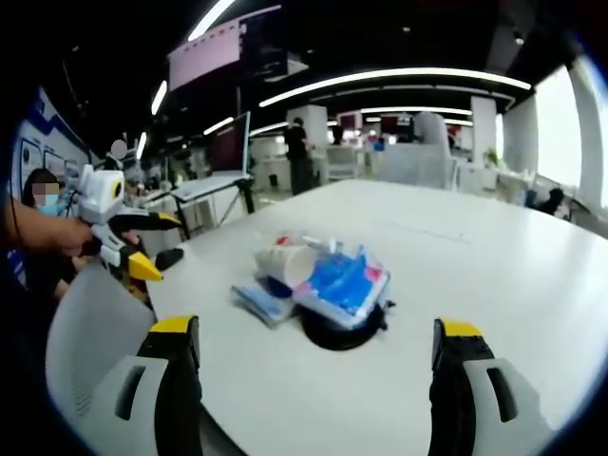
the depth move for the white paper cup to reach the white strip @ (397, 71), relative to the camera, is farther
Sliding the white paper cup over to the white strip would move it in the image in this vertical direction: up.
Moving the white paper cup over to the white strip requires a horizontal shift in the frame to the right.
